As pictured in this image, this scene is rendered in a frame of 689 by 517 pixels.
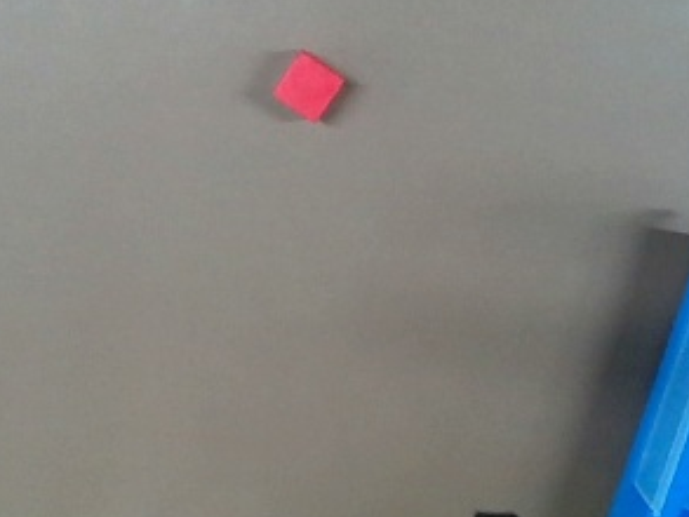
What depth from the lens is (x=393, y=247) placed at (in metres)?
0.66

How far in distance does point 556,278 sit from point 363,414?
0.17 m

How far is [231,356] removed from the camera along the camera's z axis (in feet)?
2.22

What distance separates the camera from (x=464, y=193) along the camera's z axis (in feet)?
2.14

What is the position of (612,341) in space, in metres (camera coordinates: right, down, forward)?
(0.191, 0.059, 0.676)

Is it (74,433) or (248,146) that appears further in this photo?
(74,433)

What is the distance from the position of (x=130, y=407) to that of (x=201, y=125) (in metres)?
0.22

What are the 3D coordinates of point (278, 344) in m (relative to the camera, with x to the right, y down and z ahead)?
(-0.050, 0.063, 0.674)

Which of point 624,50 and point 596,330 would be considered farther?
point 596,330

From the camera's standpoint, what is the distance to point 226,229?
65.3 cm

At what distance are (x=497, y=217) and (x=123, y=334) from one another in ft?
0.94

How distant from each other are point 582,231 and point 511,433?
15.9cm

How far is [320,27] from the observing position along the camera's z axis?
62.3 cm

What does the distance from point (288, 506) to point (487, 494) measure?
0.15 metres

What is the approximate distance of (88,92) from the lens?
2.062 feet

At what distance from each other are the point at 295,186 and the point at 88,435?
25.1cm

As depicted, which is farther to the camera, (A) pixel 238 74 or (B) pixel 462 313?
(B) pixel 462 313

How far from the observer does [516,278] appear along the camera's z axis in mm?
664

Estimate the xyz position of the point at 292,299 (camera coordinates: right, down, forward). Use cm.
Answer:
(-3.9, 3.0, 66.6)

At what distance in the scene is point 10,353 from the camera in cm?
67.4

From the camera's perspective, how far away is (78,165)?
2.101ft
